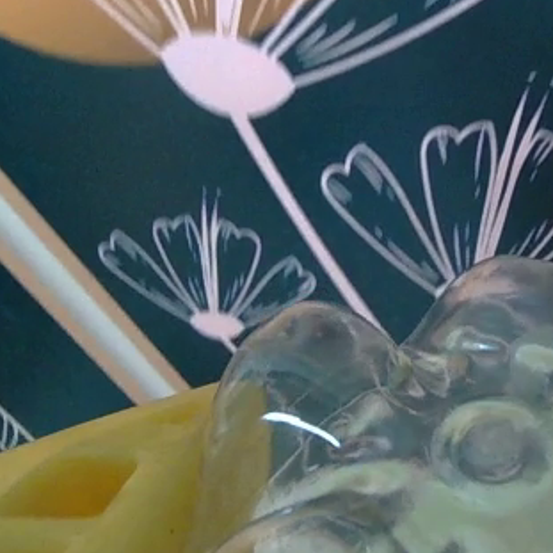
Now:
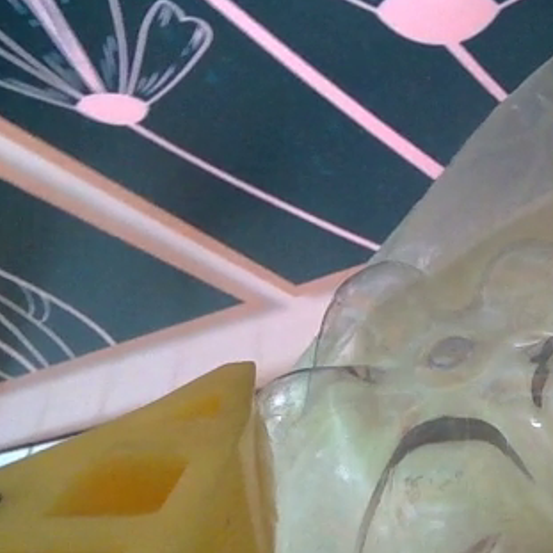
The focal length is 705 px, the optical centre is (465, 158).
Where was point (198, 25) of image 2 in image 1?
[308, 279]
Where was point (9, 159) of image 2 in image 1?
[112, 348]
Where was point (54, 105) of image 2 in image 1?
[173, 315]
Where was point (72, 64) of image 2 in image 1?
[204, 289]
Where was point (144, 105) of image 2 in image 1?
[241, 327]
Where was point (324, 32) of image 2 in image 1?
[394, 299]
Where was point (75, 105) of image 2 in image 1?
[189, 317]
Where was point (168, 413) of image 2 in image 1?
on the gripper
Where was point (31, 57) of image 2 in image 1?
[178, 279]
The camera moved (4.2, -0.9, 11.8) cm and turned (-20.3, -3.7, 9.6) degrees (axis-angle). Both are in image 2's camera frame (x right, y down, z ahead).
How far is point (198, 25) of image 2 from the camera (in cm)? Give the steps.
Match in image 1: (308, 279)
Lens distortion: small
Without the rotation = (308, 279) rotated by (20.3, 3.7, -9.6) degrees = (357, 48)
Shift in x = 357 - 198 = 159 px
Pixels from centre = 357 - 465 = -108 px
Depth = (focal length * move right - pixels from centre * move ahead) / shift = (705 * 4.2 - (-108) * 11.8) / 159 = (2961 - (-1274.4)) / 159 = 4235.4 / 159 = 26.6 cm
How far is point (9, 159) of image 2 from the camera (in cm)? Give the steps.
Match in image 1: (112, 348)
Lens distortion: small
Without the rotation = (112, 348) rotated by (20.3, 3.7, -9.6) degrees = (194, 141)
Shift in x = 194 - 9 = 185 px
Pixels from centre = 194 - 465 = -271 px
Depth = (focal length * move right - pixels from centre * move ahead) / shift = (705 * 4.2 - (-271) * 11.8) / 185 = (2961 - (-3197.8)) / 185 = 6158.8 / 185 = 33.3 cm
